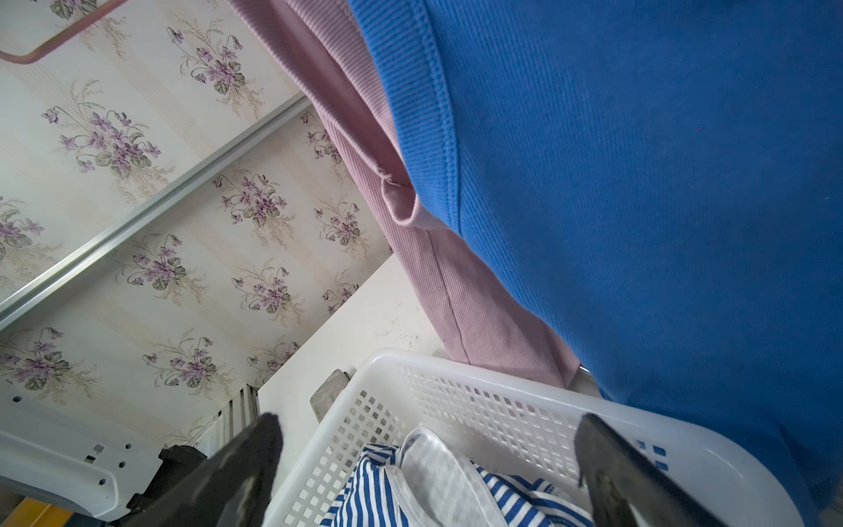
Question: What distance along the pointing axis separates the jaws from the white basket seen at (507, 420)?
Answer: Something like 11.9 cm.

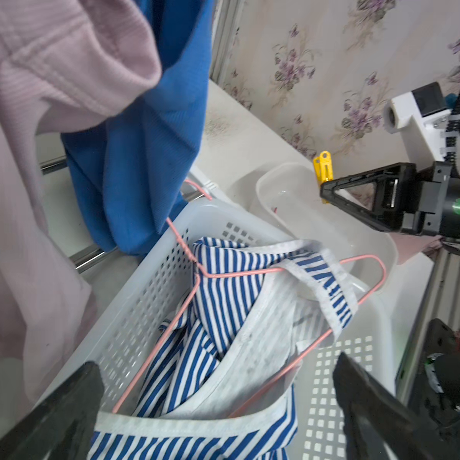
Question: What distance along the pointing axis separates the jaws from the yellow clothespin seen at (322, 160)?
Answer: Something like 22.8 cm.

